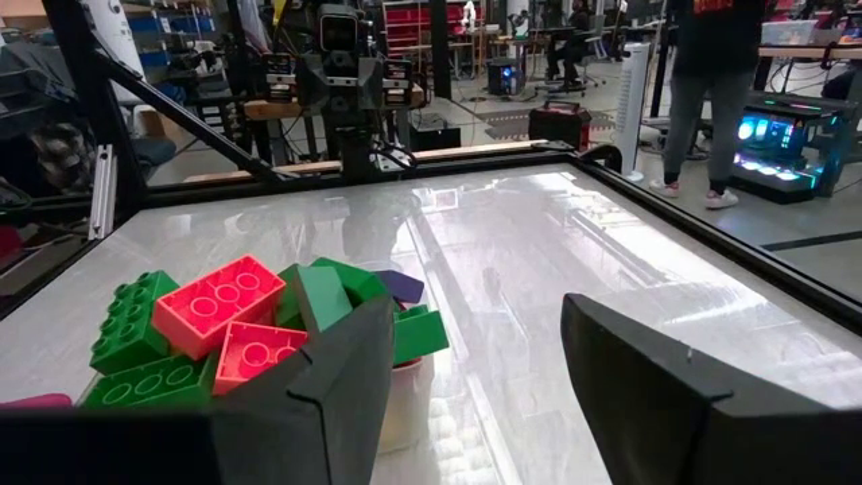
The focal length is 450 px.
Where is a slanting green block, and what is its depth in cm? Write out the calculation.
Location: (420, 332)
Opposite edges: (410, 317), (421, 355)
Apparent size = √((421 − 410)² + (355 − 317)²) = 40 px
Physical size ≈ 1.9 cm
Distance = focal length × physical size ÷ apparent size = 450 × 1.9 ÷ 40 = 21.4 cm
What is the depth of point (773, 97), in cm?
266.7
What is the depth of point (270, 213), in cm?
65.3
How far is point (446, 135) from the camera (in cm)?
232.4
